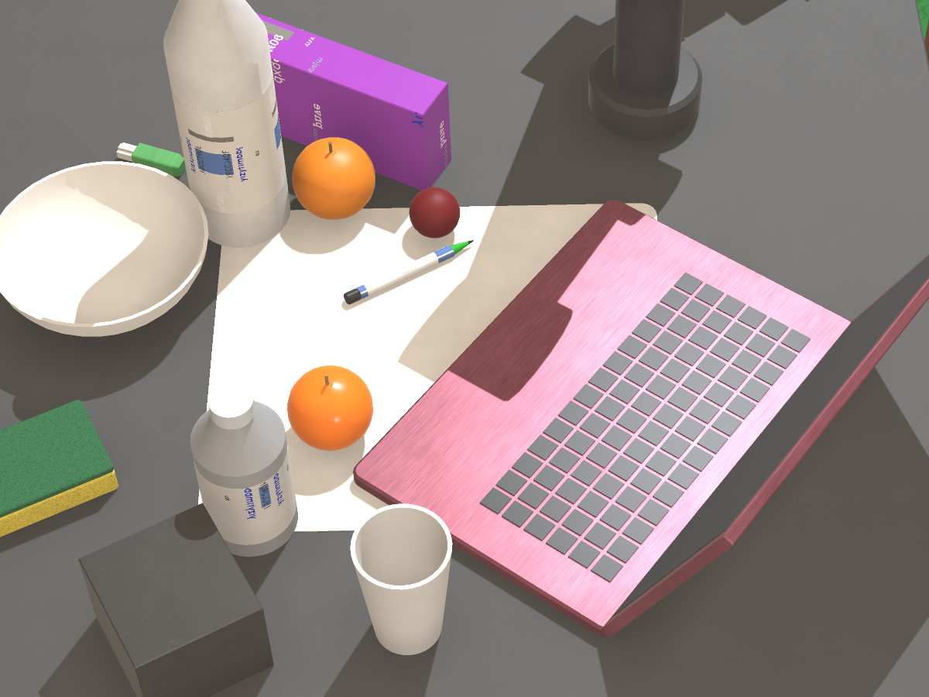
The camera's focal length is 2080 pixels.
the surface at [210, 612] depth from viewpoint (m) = 1.34
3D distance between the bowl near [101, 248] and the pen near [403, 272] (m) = 0.24
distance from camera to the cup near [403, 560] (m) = 1.40
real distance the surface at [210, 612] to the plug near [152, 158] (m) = 0.48
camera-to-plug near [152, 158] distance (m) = 1.68
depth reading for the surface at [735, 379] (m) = 1.52
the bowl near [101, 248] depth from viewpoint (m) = 1.63
